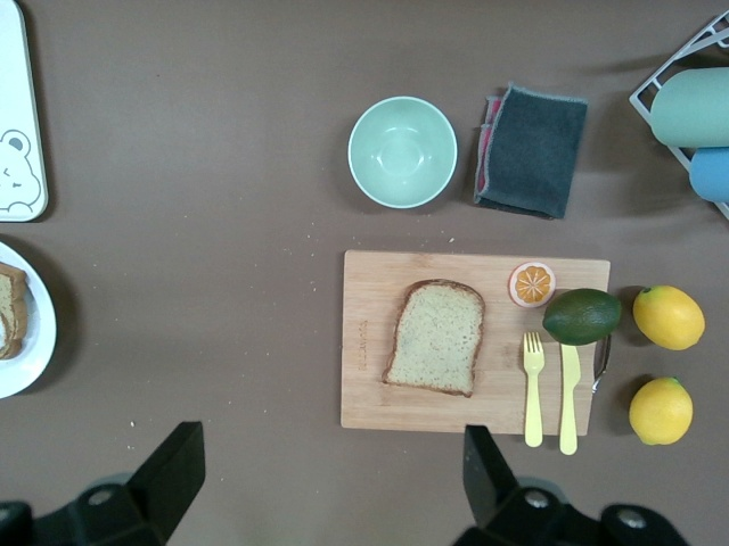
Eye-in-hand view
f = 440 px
How much should the hand move in the plane normal to the approach direction to point right at the cutting board at column 378, row 278?
Answer:
right by 0.029 m, then up by 0.011 m
Should the jaws be shifted right to match up with the plain slice at column 439, row 330? Reply YES or NO.
Answer:
YES
Checking: how far is the plain slice at column 439, row 330 from my camera right now?
Answer:
0.544 m
